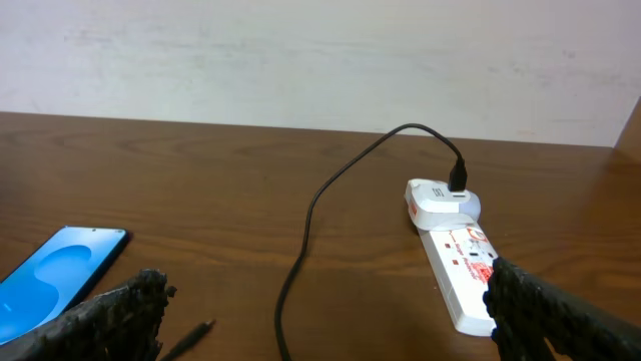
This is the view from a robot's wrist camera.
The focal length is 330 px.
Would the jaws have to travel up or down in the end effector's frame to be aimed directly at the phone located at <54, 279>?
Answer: down
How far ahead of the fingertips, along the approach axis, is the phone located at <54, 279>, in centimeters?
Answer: 14.4
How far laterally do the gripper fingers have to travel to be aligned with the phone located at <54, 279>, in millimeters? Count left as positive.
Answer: +229
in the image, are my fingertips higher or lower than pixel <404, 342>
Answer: higher
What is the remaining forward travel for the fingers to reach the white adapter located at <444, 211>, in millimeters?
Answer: 225
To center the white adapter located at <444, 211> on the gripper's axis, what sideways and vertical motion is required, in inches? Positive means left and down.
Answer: [-5.2, +3.9]
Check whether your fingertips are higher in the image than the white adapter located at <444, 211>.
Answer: no
